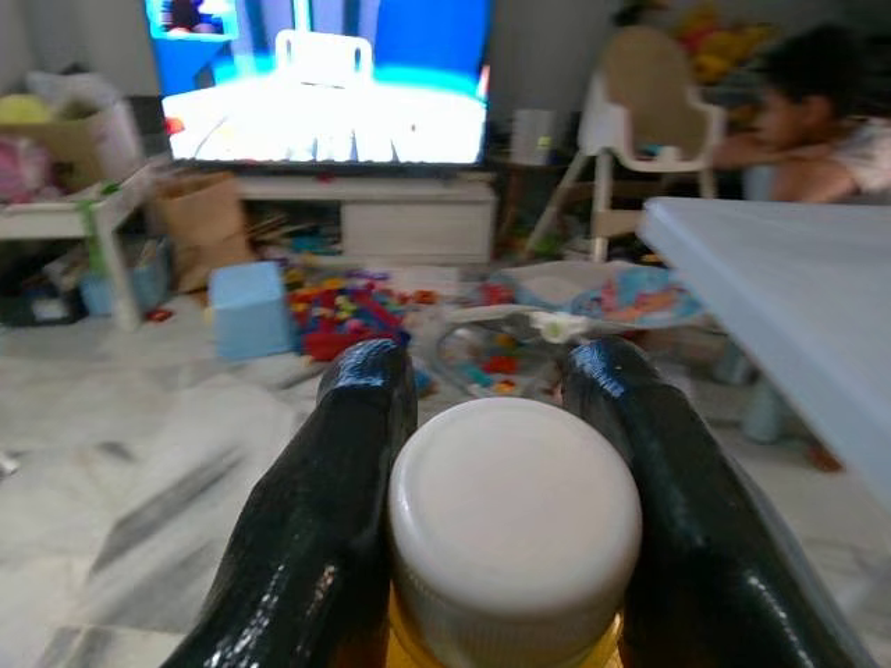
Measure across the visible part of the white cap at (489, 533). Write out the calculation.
Real span: about 2.7 cm
Opposite edges: (391, 533), (641, 533)
Span in pixels = 641 - 391 = 250 px
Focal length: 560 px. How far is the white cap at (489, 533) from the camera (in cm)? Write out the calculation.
Distance = focal length * real span / span in pixels = 560 * 2.7 / 250 = 6.0 cm
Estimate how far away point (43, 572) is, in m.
1.027
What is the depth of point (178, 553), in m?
1.070
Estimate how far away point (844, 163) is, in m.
1.067
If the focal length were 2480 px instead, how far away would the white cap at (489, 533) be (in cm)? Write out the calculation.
Distance = focal length * real span / span in pixels = 2480 * 2.7 / 250 = 26.8 cm
